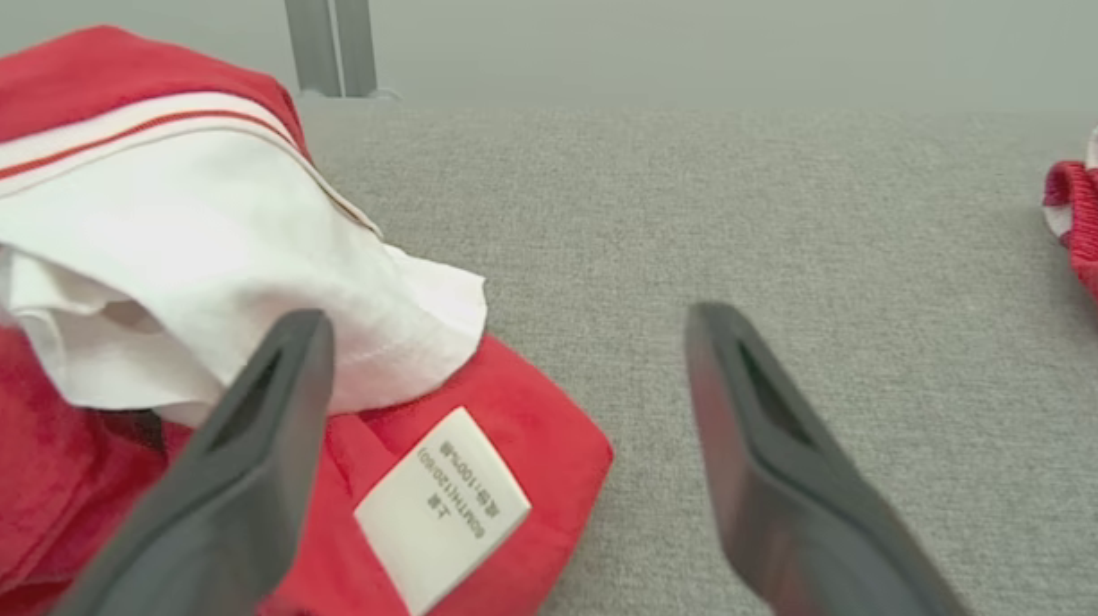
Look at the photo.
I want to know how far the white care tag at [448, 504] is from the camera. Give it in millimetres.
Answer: 167 mm.
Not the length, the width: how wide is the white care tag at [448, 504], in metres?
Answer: 0.031 m.
